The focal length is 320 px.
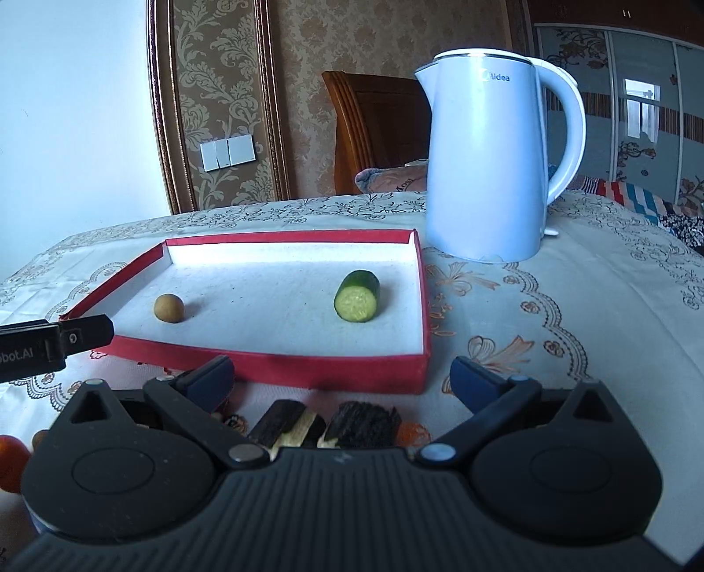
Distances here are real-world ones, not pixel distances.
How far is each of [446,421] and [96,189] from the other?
3.503 ft

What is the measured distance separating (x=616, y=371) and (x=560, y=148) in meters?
3.58

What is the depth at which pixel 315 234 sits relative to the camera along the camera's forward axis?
35.1cm

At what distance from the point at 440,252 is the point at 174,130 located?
84.6cm

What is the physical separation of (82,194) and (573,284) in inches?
45.89

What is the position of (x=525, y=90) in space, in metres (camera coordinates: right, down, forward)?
(0.191, -0.195, 0.260)

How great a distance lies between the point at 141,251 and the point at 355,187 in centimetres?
87.9

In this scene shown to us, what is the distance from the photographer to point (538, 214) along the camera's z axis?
32.3 cm

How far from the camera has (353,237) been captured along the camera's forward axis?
1.134 ft

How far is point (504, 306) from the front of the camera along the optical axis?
25.7cm

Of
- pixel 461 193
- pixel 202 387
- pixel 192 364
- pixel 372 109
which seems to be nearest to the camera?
pixel 202 387

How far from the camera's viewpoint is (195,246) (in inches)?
14.97

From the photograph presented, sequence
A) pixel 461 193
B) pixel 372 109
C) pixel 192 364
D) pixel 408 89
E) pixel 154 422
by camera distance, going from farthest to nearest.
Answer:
pixel 408 89
pixel 372 109
pixel 461 193
pixel 192 364
pixel 154 422

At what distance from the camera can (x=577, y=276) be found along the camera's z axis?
28.2 centimetres

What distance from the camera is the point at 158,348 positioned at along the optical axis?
0.666 feet

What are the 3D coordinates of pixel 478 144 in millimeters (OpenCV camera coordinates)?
(141, -138, 299)

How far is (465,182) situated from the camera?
32.2 centimetres

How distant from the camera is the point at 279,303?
29.1 cm

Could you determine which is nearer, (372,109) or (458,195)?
(458,195)

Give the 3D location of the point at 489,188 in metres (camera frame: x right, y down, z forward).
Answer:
(0.155, -0.093, 0.310)

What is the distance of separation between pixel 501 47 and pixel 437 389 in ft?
8.99

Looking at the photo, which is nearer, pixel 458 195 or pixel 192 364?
pixel 192 364
